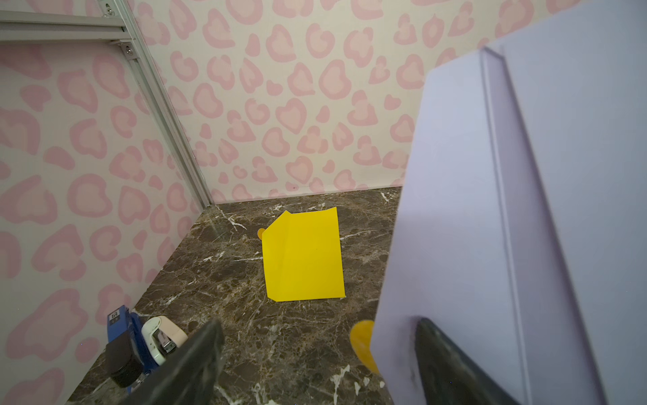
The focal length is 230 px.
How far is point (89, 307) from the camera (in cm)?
37.4
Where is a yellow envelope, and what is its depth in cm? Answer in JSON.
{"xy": [302, 246], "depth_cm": 45.0}
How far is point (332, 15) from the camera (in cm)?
42.7
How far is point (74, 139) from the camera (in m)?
0.369
